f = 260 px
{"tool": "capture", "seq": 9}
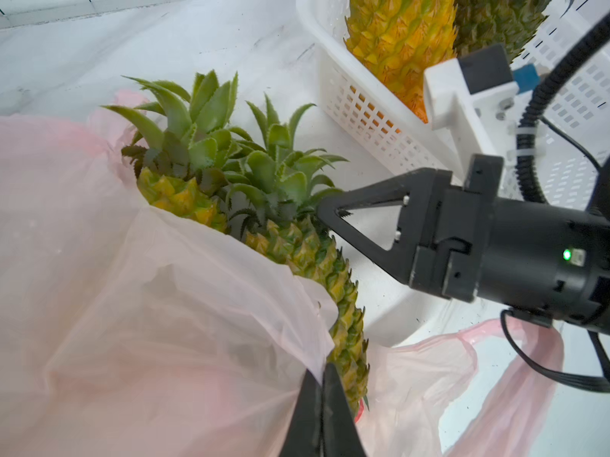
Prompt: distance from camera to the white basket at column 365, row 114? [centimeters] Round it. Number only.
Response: 23

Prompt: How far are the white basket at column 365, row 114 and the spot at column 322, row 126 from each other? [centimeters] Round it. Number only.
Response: 7

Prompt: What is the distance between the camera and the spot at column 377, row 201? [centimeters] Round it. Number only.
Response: 16

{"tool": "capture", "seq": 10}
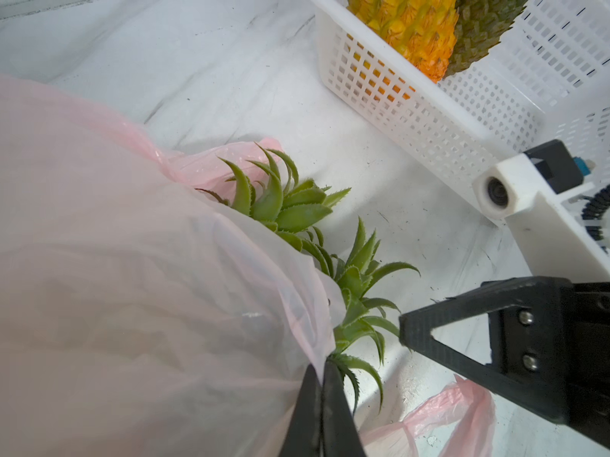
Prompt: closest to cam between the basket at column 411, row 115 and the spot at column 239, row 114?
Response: basket at column 411, row 115

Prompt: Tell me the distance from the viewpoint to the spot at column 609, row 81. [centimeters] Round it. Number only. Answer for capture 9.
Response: 27

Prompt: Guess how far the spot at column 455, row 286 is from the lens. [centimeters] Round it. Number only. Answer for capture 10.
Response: 27

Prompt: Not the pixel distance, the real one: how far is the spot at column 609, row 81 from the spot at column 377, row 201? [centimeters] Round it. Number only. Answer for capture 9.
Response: 34

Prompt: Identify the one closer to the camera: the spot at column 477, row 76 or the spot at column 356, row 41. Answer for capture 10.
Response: spot at column 356, row 41

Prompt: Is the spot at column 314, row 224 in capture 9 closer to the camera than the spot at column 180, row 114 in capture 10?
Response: yes

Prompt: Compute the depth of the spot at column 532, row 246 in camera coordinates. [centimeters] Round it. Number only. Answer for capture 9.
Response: 12

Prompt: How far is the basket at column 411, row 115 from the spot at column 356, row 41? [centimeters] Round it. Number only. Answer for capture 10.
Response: 7

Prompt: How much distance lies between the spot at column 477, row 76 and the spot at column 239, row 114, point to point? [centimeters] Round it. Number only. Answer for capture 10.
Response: 31

